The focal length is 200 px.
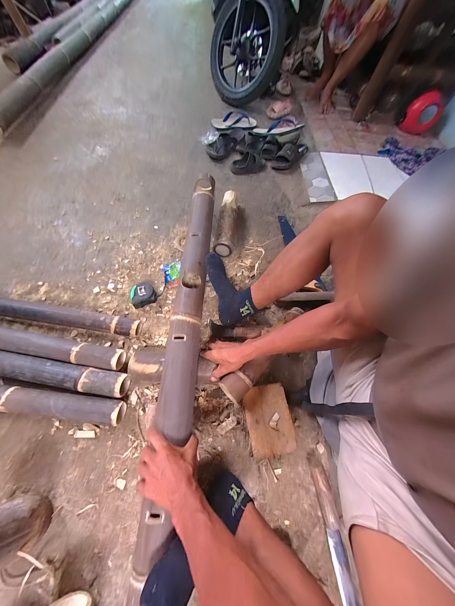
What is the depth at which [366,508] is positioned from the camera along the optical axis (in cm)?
29.7

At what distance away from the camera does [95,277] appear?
735 mm

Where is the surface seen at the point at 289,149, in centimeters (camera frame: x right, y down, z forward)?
(31.1, -77.3, 102.8)

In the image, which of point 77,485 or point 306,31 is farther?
point 306,31

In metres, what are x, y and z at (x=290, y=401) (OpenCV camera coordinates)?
(0.185, 0.288, 0.599)

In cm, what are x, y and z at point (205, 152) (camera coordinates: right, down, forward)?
(-12.5, -87.2, 118.6)

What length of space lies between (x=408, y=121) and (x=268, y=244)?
1.222 m

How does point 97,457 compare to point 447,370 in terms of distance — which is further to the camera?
point 97,457

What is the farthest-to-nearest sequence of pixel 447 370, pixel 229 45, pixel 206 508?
pixel 229 45
pixel 206 508
pixel 447 370

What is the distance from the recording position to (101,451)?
50.9cm

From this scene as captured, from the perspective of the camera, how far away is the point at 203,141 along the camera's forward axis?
1133mm

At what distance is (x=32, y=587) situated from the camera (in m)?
0.390

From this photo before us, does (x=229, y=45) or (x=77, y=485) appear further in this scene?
(x=229, y=45)

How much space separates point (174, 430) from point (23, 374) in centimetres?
43.8

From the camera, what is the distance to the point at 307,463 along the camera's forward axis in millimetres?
532

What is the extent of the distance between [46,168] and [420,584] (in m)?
1.700

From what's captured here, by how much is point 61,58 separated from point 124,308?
1.908 m

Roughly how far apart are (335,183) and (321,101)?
67.9cm

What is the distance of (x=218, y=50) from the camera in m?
1.173

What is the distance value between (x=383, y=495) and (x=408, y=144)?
5.279 ft

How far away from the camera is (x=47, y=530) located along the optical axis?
1.420ft

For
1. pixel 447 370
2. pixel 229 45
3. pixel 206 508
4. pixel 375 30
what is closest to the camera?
pixel 447 370

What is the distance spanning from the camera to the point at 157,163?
1.273 m
